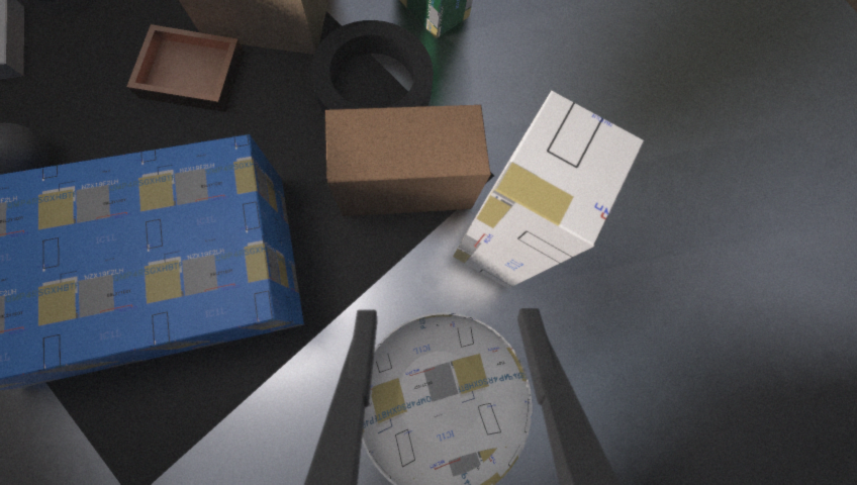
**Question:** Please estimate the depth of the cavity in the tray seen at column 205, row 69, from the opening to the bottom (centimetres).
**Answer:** About 1.1 centimetres.

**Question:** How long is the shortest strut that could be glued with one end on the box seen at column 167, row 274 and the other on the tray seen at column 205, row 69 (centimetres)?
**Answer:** About 7.4 centimetres.

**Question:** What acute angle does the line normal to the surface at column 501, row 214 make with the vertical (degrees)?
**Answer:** About 90 degrees.

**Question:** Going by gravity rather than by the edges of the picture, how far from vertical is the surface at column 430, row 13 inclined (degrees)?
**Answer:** About 0 degrees.

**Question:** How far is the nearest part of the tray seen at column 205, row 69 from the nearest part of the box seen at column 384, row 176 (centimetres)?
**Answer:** About 11.3 centimetres.

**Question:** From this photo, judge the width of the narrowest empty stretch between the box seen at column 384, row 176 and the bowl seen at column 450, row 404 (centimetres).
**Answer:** About 9.1 centimetres.

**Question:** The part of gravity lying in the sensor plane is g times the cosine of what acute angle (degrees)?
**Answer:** About 75 degrees.

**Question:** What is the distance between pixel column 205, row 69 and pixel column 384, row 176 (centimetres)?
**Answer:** About 22.7 centimetres.

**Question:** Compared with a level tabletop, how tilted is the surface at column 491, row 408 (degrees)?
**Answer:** About 32 degrees.

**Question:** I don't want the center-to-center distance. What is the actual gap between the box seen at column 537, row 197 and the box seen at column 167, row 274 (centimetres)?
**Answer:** About 13.2 centimetres.

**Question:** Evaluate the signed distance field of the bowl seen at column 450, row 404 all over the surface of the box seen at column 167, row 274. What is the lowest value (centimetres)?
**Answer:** About 6.1 centimetres.

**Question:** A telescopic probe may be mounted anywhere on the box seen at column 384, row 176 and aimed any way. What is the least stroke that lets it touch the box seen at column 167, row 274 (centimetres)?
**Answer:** About 4.6 centimetres.

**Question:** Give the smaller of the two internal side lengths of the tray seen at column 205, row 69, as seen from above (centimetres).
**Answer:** About 5.5 centimetres.

